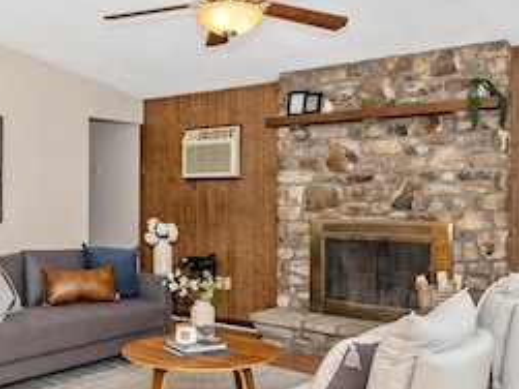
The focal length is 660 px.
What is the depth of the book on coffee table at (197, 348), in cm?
370.3
